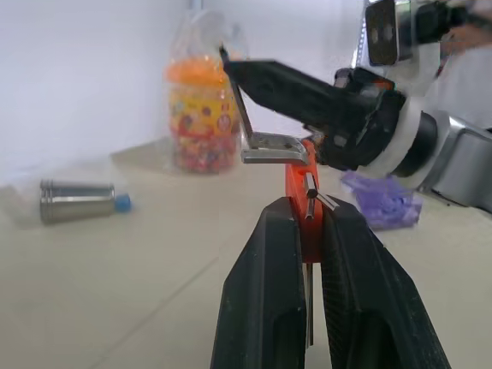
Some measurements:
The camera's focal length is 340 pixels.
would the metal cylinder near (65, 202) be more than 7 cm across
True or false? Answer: False
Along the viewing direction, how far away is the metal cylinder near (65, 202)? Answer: ~44.6 cm
